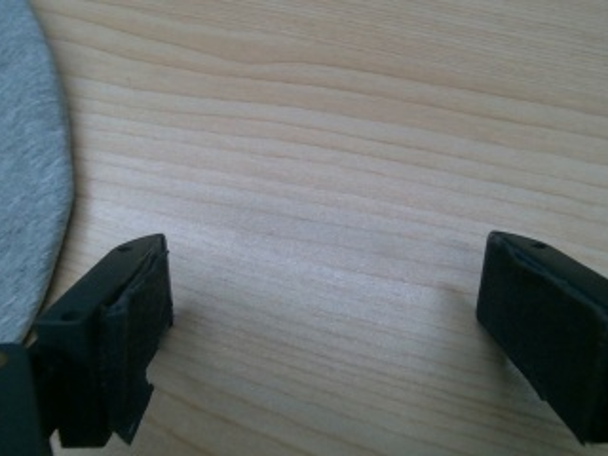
[INFO] closer one (the surface at x=506, y=373, the surface at x=240, y=166): the surface at x=506, y=373
[INFO] farthest of the surface at x=291, y=164 and the surface at x=18, y=27: the surface at x=18, y=27
[INFO] range to the surface at x=190, y=278: 11.5 centimetres
[INFO] Distance (the surface at x=18, y=27, the surface at x=268, y=407): 16.7 centimetres
[INFO] distance the surface at x=506, y=373 to the surface at x=240, y=166: 9.3 centimetres
[INFO] Euclidean distance the surface at x=291, y=164 to the surface at x=190, y=278: 4.6 centimetres
[INFO] estimated depth of the surface at x=306, y=432: 9.8 centimetres
[INFO] the surface at x=268, y=407 observed depth: 10.0 centimetres
